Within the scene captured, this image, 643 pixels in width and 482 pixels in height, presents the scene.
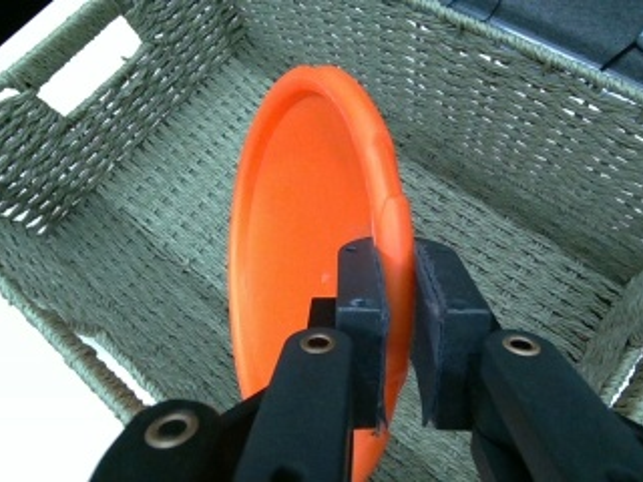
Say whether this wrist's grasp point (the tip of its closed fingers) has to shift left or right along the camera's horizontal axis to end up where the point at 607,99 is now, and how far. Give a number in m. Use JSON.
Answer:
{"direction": "right", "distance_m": 0.127}

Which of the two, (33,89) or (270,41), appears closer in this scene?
(33,89)

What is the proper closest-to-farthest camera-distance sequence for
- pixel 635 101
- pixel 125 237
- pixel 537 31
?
pixel 635 101, pixel 125 237, pixel 537 31

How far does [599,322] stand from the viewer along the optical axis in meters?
0.27

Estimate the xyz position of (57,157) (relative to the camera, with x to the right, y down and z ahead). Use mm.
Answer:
(-194, -62, 333)

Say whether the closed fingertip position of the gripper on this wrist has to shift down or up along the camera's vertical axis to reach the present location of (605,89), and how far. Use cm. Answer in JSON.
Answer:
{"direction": "up", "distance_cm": 8.1}

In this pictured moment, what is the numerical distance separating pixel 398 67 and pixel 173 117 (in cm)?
20.5

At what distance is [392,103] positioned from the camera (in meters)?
0.33

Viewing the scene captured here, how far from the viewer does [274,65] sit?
0.39 meters

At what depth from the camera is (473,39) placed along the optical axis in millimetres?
236

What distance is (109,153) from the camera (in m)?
0.37

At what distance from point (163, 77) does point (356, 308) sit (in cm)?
35.1

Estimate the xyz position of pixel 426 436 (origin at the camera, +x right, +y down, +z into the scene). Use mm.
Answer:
(65, 121, 265)

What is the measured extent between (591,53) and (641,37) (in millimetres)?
131

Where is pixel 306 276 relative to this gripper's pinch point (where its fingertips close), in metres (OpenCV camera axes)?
(-0.022, 0.009, 0.081)

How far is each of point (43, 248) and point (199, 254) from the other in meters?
0.12

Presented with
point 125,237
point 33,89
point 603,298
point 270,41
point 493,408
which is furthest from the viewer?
point 270,41

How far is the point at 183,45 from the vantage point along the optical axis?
359 millimetres

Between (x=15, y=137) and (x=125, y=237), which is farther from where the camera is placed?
(x=125, y=237)

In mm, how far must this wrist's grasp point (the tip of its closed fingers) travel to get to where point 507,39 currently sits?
177

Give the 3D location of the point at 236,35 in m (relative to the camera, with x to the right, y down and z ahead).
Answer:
(-0.075, -0.183, 0.391)

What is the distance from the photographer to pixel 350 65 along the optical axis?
33.0cm

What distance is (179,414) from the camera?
0.06 metres

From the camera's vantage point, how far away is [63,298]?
268 mm

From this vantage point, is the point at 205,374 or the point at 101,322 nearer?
the point at 101,322

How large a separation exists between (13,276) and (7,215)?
0.388ft

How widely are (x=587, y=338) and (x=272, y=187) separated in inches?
8.59
